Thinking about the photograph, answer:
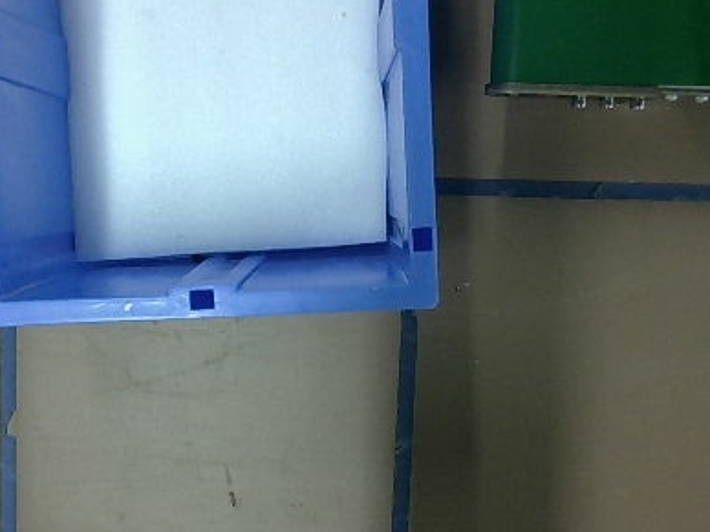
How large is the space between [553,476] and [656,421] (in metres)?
0.069

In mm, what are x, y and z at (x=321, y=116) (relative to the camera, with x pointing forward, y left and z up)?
(456, 18, 81)

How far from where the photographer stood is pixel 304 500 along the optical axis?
1.702 ft

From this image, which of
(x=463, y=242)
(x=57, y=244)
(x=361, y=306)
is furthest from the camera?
(x=463, y=242)

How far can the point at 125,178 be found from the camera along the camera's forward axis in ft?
1.496

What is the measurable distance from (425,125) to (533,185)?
5.94 inches

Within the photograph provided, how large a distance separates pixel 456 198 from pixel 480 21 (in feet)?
0.331

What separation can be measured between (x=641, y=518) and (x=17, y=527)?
38.5 centimetres

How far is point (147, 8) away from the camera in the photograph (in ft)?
1.467

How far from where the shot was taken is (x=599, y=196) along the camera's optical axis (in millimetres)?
497

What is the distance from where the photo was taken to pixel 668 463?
20.32 inches

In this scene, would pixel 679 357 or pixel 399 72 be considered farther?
pixel 679 357

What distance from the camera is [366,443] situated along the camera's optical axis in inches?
20.25

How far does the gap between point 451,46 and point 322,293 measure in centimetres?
19.5

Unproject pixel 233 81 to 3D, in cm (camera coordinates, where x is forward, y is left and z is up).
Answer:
(45.2, 6.5, 9.9)

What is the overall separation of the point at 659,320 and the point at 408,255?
206 mm

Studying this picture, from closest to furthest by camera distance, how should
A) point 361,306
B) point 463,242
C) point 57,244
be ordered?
1. point 361,306
2. point 57,244
3. point 463,242

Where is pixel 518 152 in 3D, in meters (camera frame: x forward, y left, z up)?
(0.494, -0.094, 0.065)

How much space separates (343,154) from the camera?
0.459 m

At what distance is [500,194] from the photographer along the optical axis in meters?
0.497

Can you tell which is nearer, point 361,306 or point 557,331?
point 361,306

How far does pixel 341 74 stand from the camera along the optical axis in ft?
1.487

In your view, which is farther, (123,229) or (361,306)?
(123,229)
